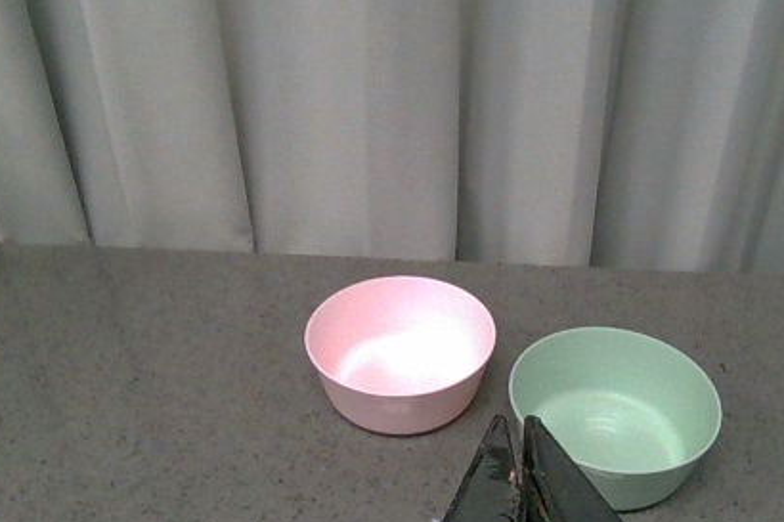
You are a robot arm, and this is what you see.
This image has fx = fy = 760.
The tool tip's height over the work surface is 0.27 m.
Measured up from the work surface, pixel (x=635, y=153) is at 0.09 m.
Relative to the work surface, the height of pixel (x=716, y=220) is 0.04 m.
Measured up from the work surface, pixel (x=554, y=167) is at 0.09 m.
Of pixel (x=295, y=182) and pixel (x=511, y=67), pixel (x=295, y=182) is lower.
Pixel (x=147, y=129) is 0.11 m above the work surface.
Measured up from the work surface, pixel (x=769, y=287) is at 0.00 m.
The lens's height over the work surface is 0.34 m.
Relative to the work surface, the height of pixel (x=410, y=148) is 0.10 m.
